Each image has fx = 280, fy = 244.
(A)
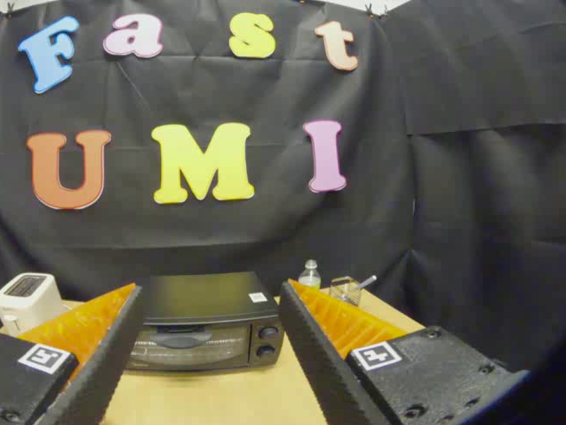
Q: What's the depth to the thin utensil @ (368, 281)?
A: Approximately 0.741 m
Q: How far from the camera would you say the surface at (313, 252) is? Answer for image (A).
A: Approximately 1.051 m
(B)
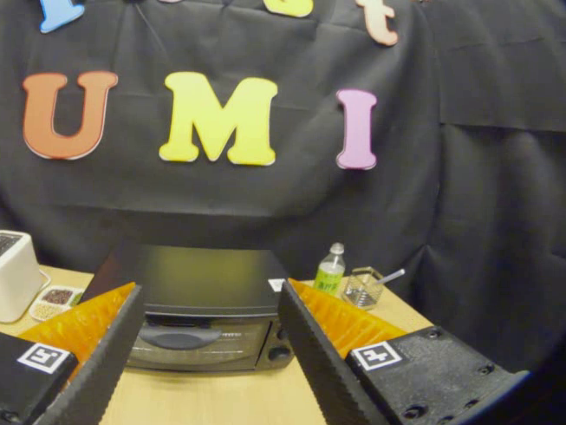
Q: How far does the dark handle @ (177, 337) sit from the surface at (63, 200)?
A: Approximately 0.626 m
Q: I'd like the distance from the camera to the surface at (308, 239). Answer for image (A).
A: Approximately 1.040 m
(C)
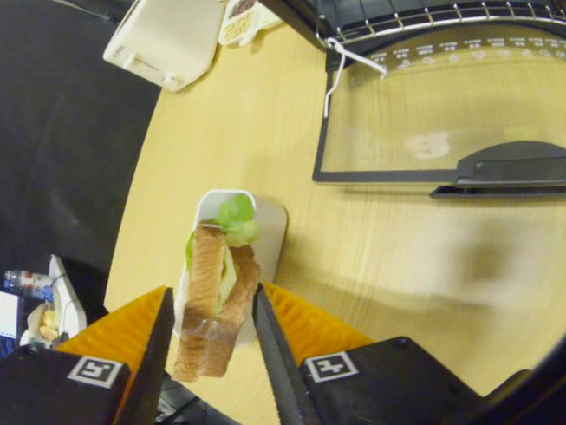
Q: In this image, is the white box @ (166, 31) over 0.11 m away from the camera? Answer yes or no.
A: Yes
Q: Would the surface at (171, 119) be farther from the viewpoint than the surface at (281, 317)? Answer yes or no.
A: Yes
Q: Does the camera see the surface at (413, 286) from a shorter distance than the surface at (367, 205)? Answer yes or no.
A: Yes
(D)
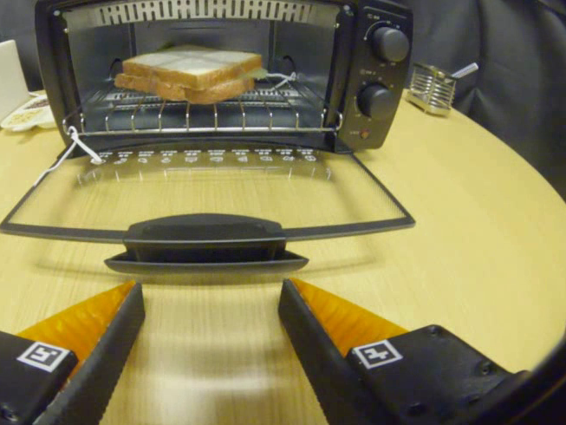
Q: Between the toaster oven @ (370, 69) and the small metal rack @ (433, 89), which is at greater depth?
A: The small metal rack
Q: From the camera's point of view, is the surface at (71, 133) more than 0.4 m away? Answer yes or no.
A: No
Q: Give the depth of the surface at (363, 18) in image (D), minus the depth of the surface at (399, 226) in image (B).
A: -0.839 m
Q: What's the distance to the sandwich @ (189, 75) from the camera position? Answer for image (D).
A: Approximately 0.179 m
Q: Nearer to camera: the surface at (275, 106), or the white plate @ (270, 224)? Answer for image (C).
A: The white plate @ (270, 224)
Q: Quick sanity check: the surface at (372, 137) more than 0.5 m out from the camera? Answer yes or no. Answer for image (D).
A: No
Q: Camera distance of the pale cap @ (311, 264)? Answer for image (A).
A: Approximately 0.708 m
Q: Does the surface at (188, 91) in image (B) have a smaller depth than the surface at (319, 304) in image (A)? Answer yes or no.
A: No
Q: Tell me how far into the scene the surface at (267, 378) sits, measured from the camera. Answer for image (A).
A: Approximately 0.493 m
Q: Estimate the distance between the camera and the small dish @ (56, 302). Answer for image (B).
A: Approximately 0.419 m
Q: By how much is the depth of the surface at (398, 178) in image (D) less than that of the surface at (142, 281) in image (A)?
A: 0.297 m
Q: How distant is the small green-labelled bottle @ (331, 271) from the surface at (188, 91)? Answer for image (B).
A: Approximately 0.672 m
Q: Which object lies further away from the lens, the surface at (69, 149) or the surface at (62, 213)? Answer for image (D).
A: The surface at (69, 149)
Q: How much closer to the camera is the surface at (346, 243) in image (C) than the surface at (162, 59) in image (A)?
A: 0.607 m
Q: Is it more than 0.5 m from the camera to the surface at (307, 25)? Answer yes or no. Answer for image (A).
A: Yes
